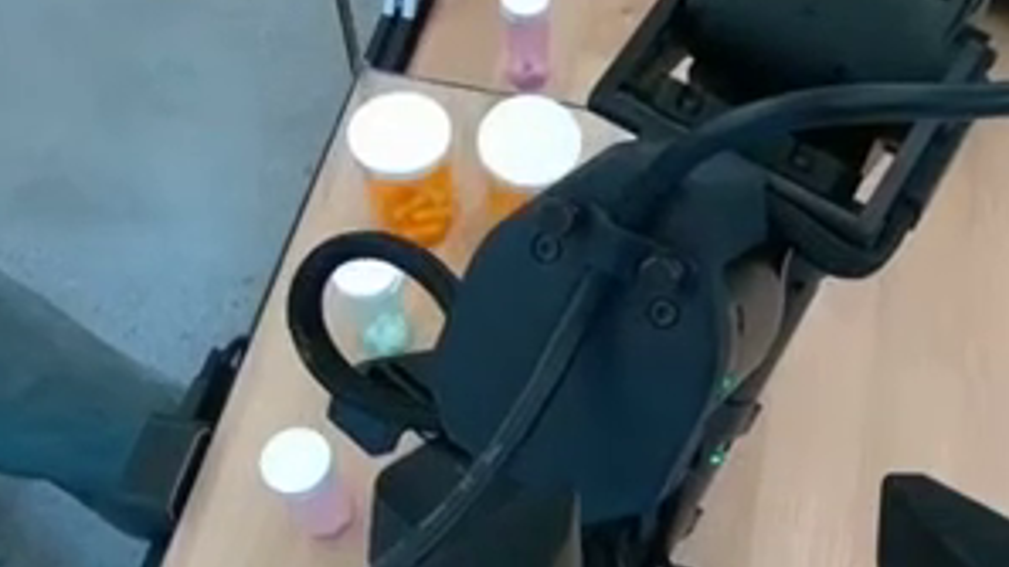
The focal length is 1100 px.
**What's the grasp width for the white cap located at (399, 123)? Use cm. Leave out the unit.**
4.5

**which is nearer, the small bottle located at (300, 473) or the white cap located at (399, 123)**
small bottle

